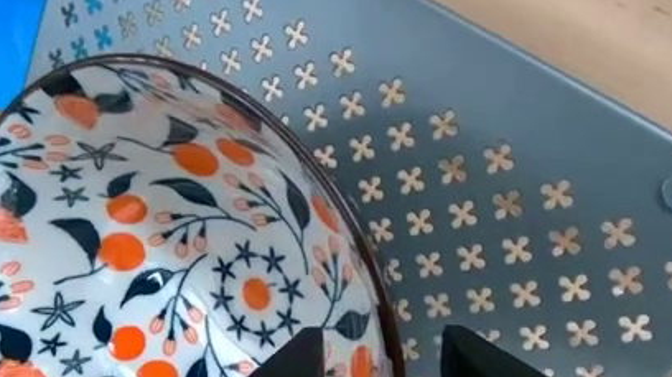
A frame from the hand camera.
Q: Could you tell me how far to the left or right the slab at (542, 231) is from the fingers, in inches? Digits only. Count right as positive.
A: 1.5
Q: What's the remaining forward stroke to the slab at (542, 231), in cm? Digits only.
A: 2.5
